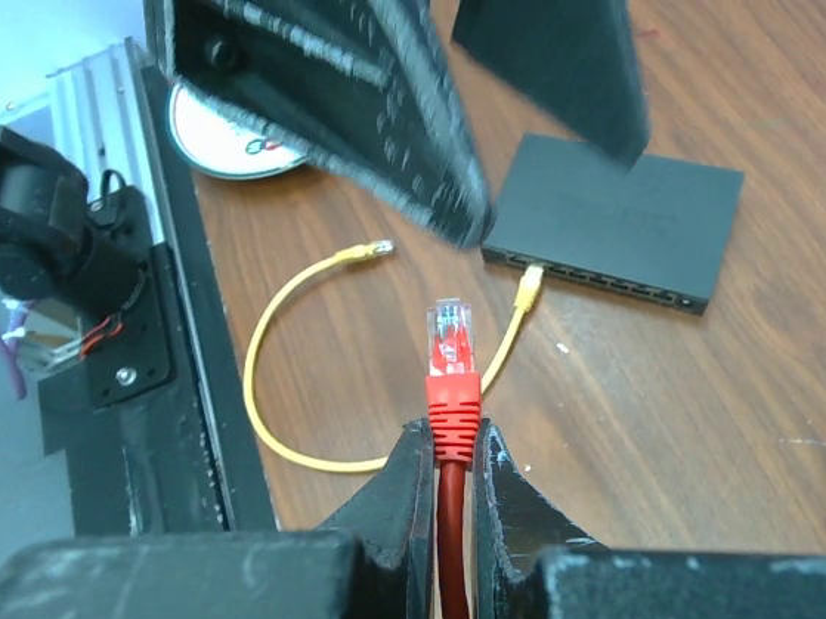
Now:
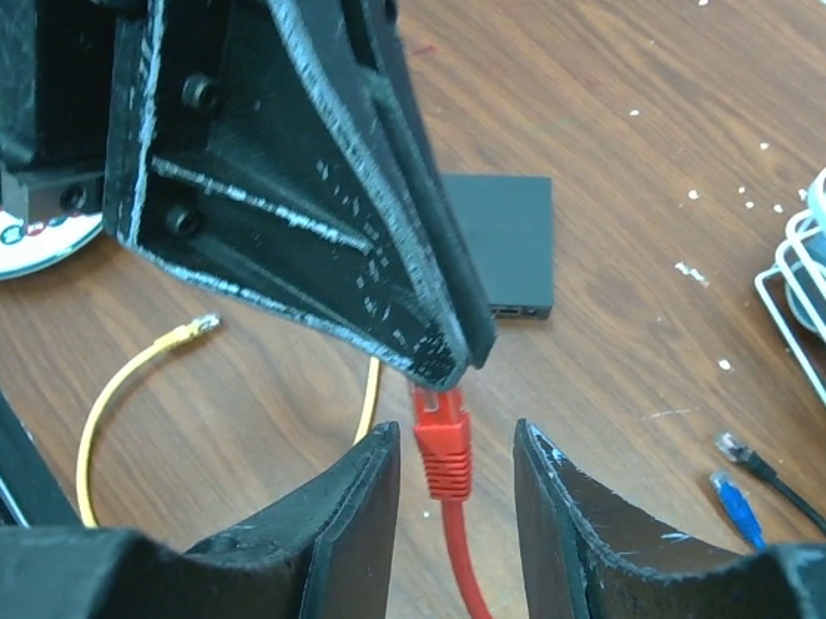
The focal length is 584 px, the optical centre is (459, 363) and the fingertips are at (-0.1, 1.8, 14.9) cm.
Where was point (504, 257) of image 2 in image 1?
[671, 242]
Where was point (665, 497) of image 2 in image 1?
[782, 526]
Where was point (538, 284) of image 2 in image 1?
[700, 275]
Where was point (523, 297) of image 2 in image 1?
[680, 285]
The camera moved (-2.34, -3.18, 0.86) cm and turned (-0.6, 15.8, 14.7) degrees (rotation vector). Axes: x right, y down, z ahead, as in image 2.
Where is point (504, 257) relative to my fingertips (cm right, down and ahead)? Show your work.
Same point in image 1: (671, 242)
Lens distortion: small
Without the rotation = (671, 242) rotated by (0.6, -15.8, -14.7) degrees = (468, 214)
Parallax in y = 214 - 257 = -43 px
Pixels from centre = 214 - 363 = -149 px
Depth = (focal length * move down - pixels from centre * move ahead) / parallax = (584 * (-3.18) - (-149) * 0.86) / (-43) = (-1857.12 - (-128.14)) / (-43) = -1728.98 / (-43) = 40.2 cm
Right of the camera = (x - centre x) * depth / focal length = (504 - 459) * 40.2 / 584 = 3.1 cm
Down from the camera = (y - centre y) * depth / focal length = (257 - 363) * 40.2 / 584 = -7.3 cm
Offset = (right, down, depth) - fingertips = (3.1, -7.3, 40.2) - (-0.1, 1.8, 14.9) = (3.2, -9.1, 25.3) cm
Between the fingers? no
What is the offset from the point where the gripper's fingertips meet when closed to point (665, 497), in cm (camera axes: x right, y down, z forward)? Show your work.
Same point in image 1: (782, 526)
Lens distortion: small
Without the rotation = (782, 526) rotated by (0.6, -15.8, -14.7) degrees = (622, 444)
Parallax in y = 444 - 497 = -53 px
Pixels from centre = 444 - 363 = 81 px
Depth = (focal length * move down - pixels from centre * move ahead) / parallax = (584 * (-3.18) - 81 * 0.86) / (-53) = (-1857.12 - 69.66) / (-53) = -1926.78 / (-53) = 36.4 cm
Right of the camera = (x - centre x) * depth / focal length = (665 - 459) * 36.4 / 584 = 12.8 cm
Down from the camera = (y - centre y) * depth / focal length = (497 - 363) * 36.4 / 584 = 8.4 cm
Offset = (right, down, depth) - fingertips = (12.8, 8.4, 36.4) - (-0.1, 1.8, 14.9) = (12.9, 6.6, 21.5) cm
Between the fingers? no
